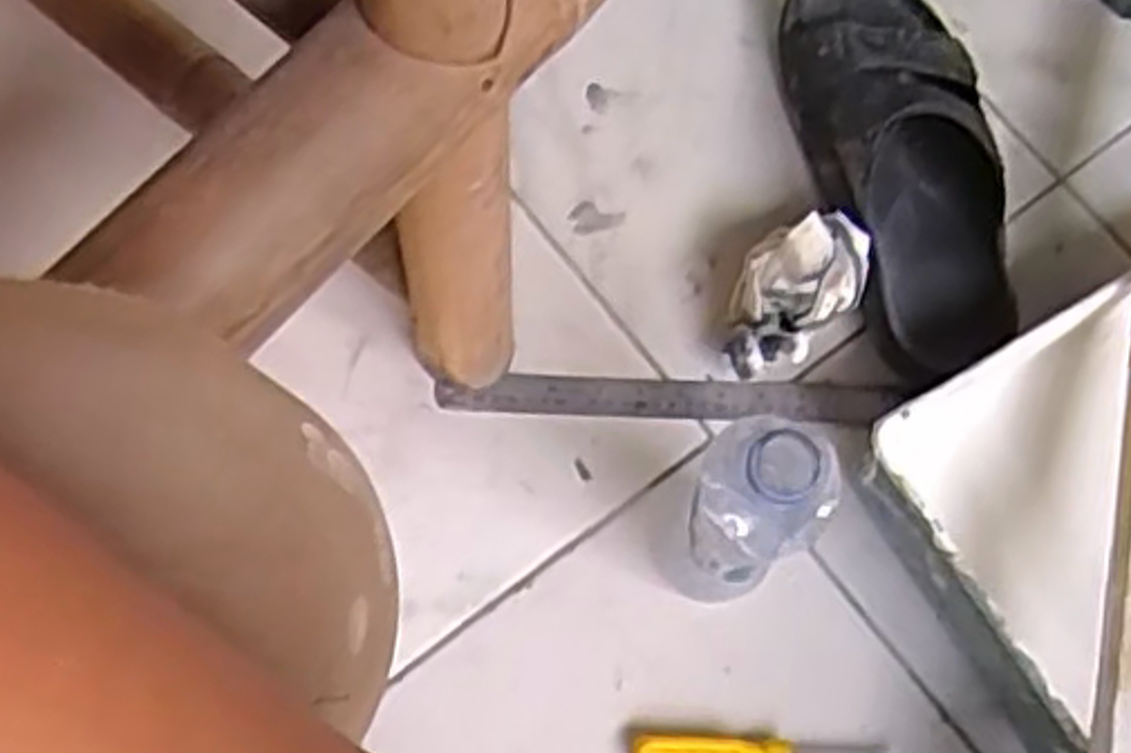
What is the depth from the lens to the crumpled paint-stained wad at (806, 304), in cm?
79.1
